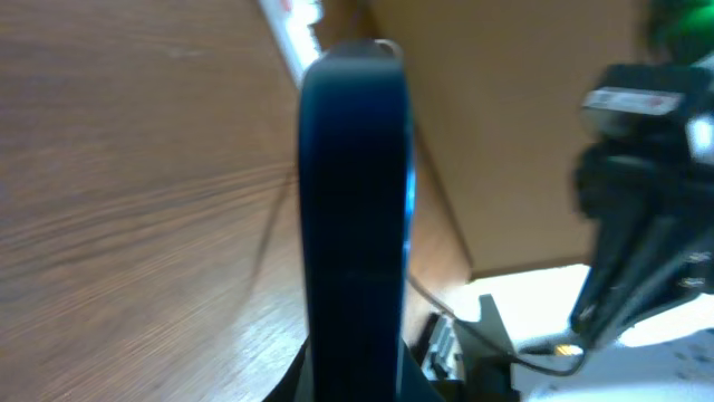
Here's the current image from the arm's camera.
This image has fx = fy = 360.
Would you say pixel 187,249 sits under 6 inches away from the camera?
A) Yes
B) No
B)
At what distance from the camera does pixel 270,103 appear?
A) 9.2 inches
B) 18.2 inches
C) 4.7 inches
B)
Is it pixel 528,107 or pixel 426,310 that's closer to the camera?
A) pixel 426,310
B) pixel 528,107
A)
